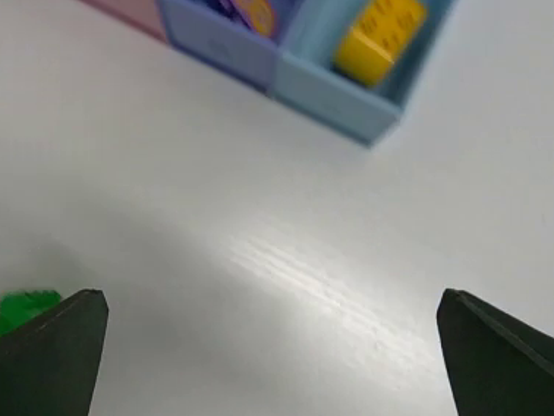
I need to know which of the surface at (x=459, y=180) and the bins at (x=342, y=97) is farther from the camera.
The surface at (x=459, y=180).
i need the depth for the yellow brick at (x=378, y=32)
34.4 cm.
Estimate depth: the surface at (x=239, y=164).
36.9 cm.
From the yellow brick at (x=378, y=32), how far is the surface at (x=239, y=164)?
11.7 cm.
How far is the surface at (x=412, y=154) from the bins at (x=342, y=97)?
8.4 cm.
